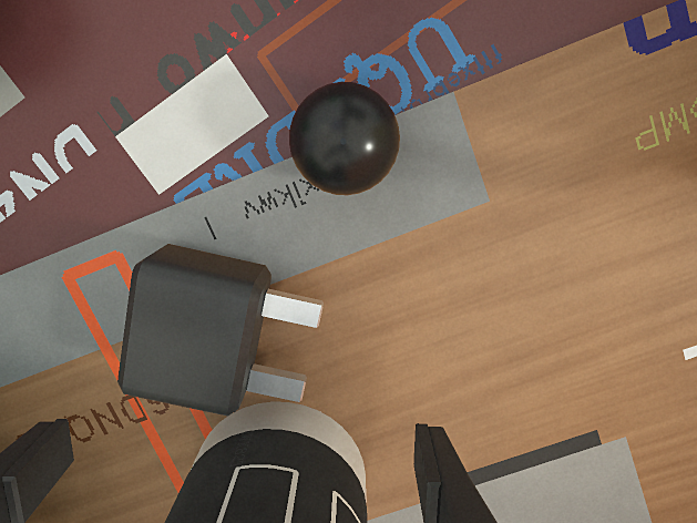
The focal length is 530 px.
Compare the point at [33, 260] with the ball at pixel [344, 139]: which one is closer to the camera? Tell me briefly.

The ball at pixel [344, 139] is the nearer one.

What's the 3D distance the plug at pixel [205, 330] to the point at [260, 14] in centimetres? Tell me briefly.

Looks like 8.0 cm.

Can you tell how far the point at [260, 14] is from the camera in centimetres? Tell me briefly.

I'd say 13.5 cm.

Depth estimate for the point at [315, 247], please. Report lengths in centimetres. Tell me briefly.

14.8 cm from the camera.

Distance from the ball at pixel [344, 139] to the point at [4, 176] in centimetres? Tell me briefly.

Roughly 9.8 cm in a straight line.

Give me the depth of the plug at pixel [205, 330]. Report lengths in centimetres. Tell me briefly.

12.9 cm.

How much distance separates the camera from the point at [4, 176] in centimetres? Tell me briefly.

14.6 cm or so.

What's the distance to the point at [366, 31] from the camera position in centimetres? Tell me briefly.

The camera is 13.6 cm from the point at [366, 31].

